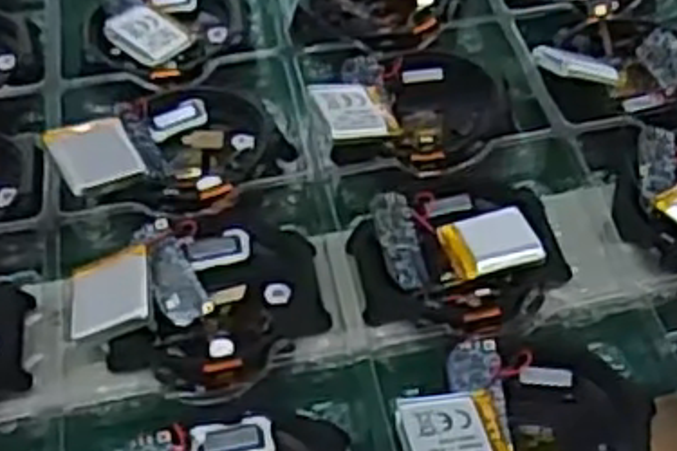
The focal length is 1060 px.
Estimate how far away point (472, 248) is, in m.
0.271
